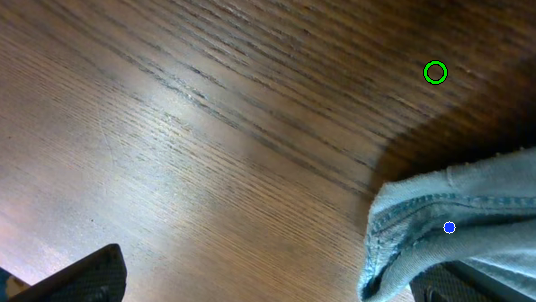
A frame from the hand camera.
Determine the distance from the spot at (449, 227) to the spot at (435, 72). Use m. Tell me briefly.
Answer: I get 0.043 m.
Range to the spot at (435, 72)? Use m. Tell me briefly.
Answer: 0.066 m.
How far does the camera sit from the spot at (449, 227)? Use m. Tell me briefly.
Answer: About 0.080 m from the camera.
